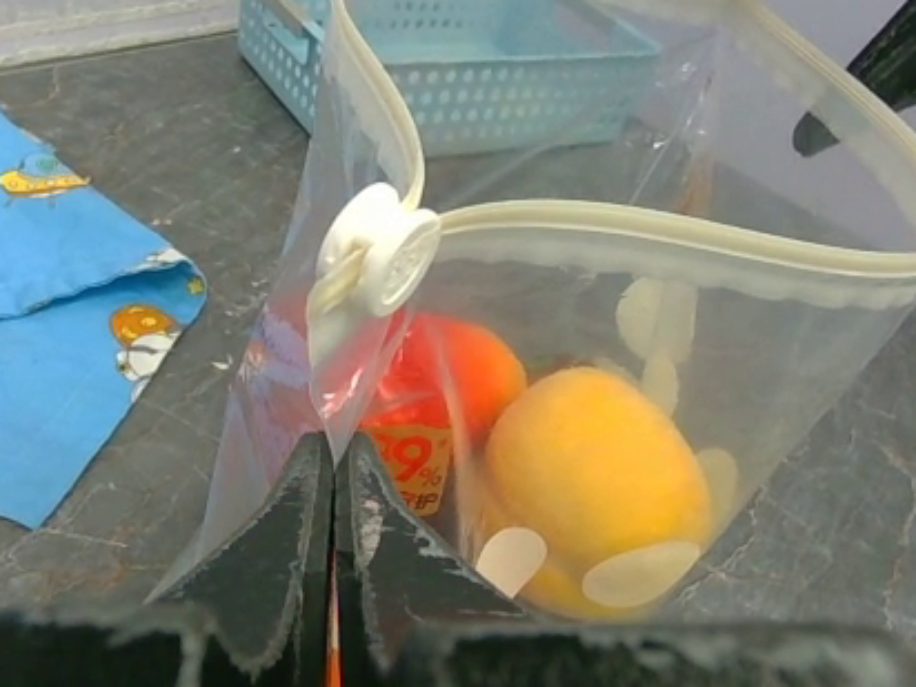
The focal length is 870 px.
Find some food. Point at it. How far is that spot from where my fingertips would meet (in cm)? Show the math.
Where the fingertips would meet: pixel (335, 451), depth ≈ 14.9 cm
Food: pixel (590, 468), depth ≈ 20.8 cm
Ahead = object depth − fingertip depth = 20.8 − 14.9 = 5.9 cm
Right of the fingertips ≈ 6.0 cm
Down from the fingertips ≈ 1.2 cm
Total distance = √(ahead² + right² + down²) = √(5.9² + 6.0² + 1.2²) = 8.5 cm
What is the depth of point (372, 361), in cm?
12.1
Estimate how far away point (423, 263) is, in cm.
11.3
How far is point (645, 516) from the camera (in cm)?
20.6
